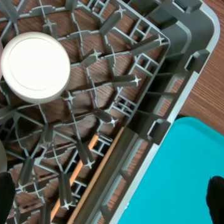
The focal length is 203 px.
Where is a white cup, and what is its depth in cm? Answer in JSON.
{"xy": [35, 67], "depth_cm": 17.2}
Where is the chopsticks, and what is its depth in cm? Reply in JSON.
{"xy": [104, 163], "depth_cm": 30.0}
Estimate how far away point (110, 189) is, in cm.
26.1
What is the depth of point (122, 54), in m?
0.302
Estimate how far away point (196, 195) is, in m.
0.379
